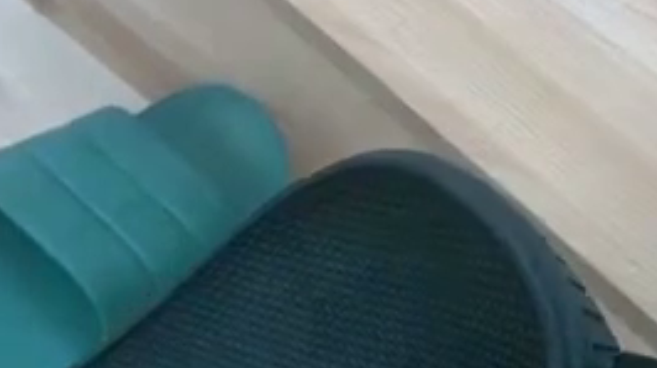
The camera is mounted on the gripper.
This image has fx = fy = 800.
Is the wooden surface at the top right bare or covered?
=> The wooden surface at the top right is bare.
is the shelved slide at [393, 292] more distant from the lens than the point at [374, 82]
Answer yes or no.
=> no
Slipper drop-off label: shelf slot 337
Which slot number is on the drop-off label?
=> The drop-off label says slot 337.
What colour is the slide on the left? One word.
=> Teal
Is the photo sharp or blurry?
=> The photo is somewhat blurry, with soft detail.
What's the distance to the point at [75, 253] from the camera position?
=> Its depth is about 316 millimeters.
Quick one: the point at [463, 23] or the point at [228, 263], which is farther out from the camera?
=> That would be the point at [463, 23].
